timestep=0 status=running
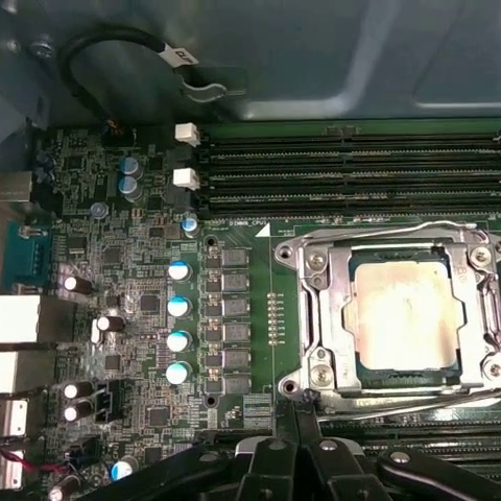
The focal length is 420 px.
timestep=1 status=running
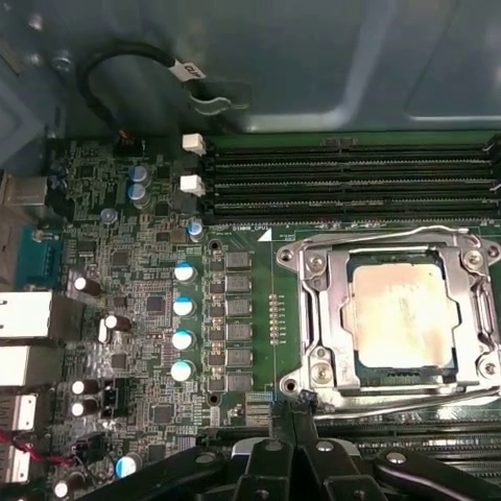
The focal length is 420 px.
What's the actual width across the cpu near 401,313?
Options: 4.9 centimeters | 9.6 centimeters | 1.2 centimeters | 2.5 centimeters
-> 4.9 centimeters
